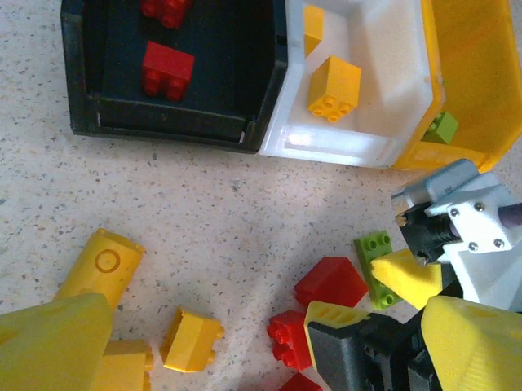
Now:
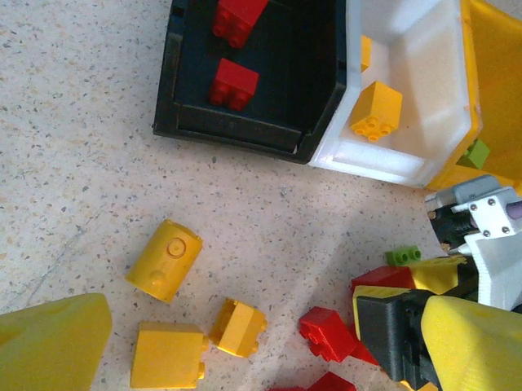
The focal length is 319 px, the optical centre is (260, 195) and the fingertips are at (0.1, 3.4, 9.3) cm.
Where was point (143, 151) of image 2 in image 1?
[69, 153]
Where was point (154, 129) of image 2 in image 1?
[73, 129]
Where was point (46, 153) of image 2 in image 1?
out of view
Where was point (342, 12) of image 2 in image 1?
out of view
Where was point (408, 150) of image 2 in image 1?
[370, 129]
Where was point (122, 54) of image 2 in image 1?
[36, 43]
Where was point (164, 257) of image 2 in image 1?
[94, 272]
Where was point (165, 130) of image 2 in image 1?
[84, 129]
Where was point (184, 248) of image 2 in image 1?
[117, 260]
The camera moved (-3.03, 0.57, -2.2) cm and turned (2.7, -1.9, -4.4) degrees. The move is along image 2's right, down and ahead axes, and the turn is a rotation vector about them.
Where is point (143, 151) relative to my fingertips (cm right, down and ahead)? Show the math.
Same point in image 1: (69, 153)
Lens distortion: small
With the camera's turn undone = (69, 153) rotated by (-2.7, 1.9, 4.4) degrees = (87, 155)
Shift in x = 87 - 143 = -56 px
Pixels from centre = 87 - 260 = -173 px
Depth = (focal length * move right - pixels from centre * move ahead) / shift = (319 * (-3.03) - (-173) * (-2.2)) / (-56) = (-966.57 - 380.6) / (-56) = -1347.17 / (-56) = 24.1 cm
Right of the camera ~ -9.0 cm
Down from the camera ~ -3.3 cm
Offset = (right, down, depth) - fingertips = (-9.0, -3.3, 24.1) - (0.1, 3.4, 9.3) = (-9.1, -6.7, 14.8) cm
Is that point where the fingertips would close? no
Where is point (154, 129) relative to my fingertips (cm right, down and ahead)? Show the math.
Same point in image 1: (73, 129)
Lens distortion: small
With the camera's turn undone = (73, 129) rotated by (-2.7, 1.9, 4.4) degrees = (93, 132)
Shift in x = 93 - 154 = -61 px
Pixels from centre = 93 - 260 = -167 px
Depth = (focal length * move right - pixels from centre * move ahead) / shift = (319 * (-3.03) - (-167) * (-2.2)) / (-61) = (-966.57 - 367.4) / (-61) = -1333.97 / (-61) = 21.9 cm
Right of the camera = (x - centre x) * depth / focal length = (154 - 260) * 21.9 / 319 = -7.3 cm
Down from the camera = (y - centre y) * depth / focal length = (129 - 195) * 21.9 / 319 = -4.5 cm
Offset = (right, down, depth) - fingertips = (-7.3, -4.5, 21.9) - (0.1, 3.4, 9.3) = (-7.4, -7.9, 12.6) cm
Is that point where the fingertips would close? no
